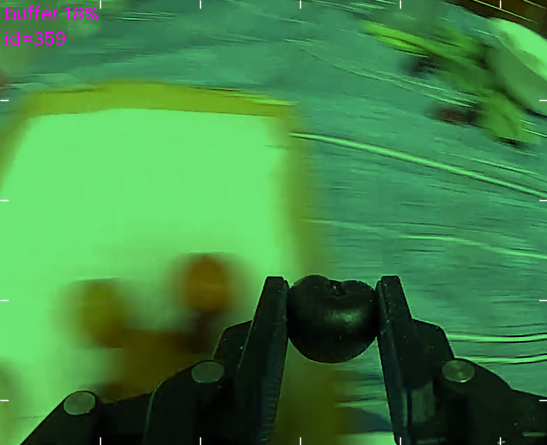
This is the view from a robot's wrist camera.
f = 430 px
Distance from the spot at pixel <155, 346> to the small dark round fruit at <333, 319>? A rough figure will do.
~0.10 m

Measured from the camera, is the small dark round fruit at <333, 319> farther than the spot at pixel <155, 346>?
nope

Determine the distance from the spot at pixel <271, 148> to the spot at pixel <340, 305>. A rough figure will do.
~0.20 m

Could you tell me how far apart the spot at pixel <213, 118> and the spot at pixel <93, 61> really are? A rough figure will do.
~0.14 m

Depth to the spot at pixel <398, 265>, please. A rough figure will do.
~0.25 m

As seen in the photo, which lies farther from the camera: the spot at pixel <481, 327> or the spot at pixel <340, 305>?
the spot at pixel <481, 327>

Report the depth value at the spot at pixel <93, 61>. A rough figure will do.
~0.32 m

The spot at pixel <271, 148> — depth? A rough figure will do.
~0.29 m

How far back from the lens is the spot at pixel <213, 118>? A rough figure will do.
~0.28 m

